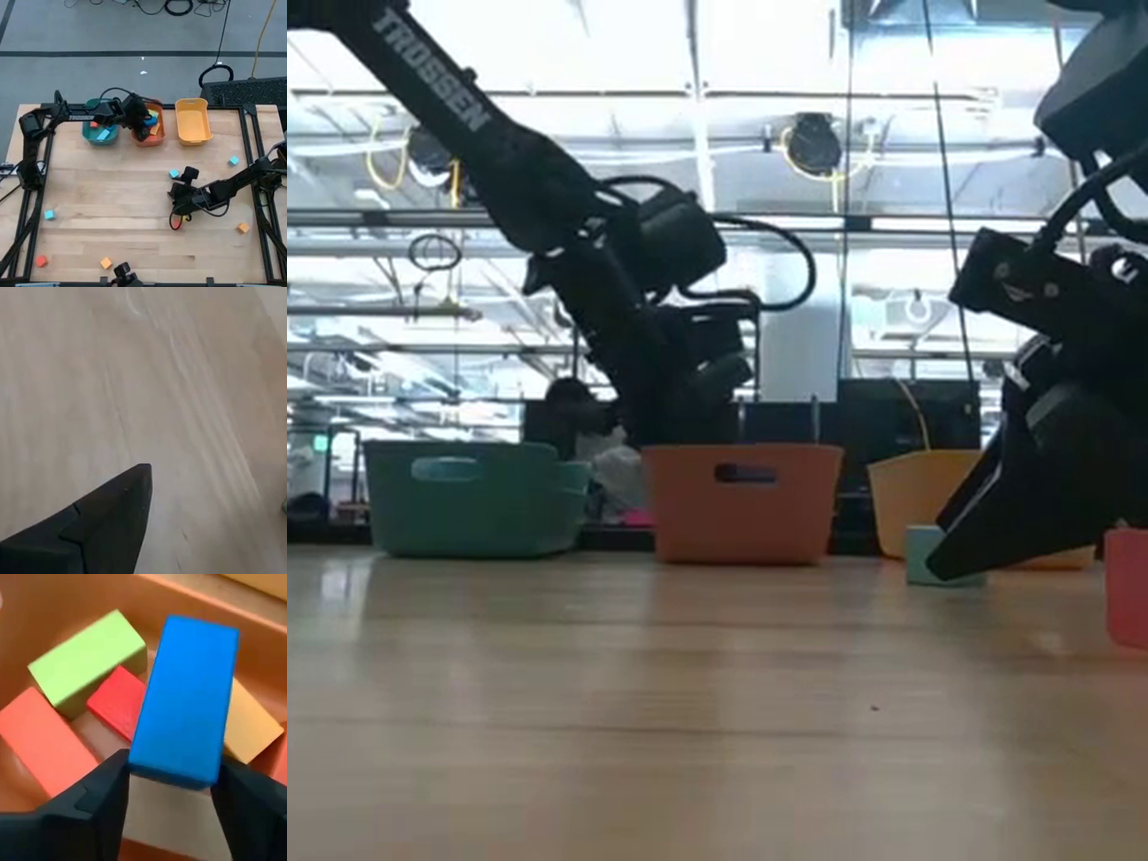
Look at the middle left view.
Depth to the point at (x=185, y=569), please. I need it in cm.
11.2
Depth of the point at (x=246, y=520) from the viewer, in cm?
12.2
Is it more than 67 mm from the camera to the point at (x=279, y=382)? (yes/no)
Yes
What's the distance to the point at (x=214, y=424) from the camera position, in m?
0.137
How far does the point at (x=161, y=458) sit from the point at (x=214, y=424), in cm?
2.9
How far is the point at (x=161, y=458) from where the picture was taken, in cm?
12.7
